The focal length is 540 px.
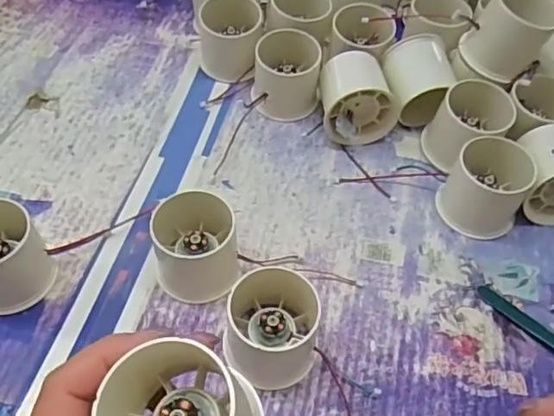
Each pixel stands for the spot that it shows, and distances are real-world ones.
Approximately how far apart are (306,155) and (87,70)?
209mm

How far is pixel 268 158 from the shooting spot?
42.5cm

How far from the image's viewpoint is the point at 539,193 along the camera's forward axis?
1.245 feet

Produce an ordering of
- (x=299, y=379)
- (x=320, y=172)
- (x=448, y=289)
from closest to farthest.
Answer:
(x=299, y=379) → (x=448, y=289) → (x=320, y=172)

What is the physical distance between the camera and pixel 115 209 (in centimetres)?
39.2

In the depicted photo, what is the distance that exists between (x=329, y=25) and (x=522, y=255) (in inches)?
9.09

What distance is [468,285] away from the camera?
1.184 feet

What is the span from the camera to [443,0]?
45.4 cm

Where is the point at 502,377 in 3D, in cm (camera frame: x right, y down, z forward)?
(13.5, 10.2, 32.5)

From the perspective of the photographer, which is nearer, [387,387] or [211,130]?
[387,387]

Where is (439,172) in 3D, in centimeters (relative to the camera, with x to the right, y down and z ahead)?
(12.4, -2.7, 41.4)

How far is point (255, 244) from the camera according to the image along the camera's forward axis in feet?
1.231

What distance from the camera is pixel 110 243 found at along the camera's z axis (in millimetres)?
372

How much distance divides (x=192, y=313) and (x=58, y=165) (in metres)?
0.166

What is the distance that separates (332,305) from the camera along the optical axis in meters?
0.351

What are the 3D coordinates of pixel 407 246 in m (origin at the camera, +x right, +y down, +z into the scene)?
(0.091, 0.027, 0.379)

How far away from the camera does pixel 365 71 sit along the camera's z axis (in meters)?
0.426

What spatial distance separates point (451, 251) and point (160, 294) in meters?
0.201

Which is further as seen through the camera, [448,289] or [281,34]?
[281,34]

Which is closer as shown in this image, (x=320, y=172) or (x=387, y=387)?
(x=387, y=387)

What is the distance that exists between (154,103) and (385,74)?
0.190 m

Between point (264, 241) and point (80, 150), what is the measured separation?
16.6cm

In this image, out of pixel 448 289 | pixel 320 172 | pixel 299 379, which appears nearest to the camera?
pixel 299 379
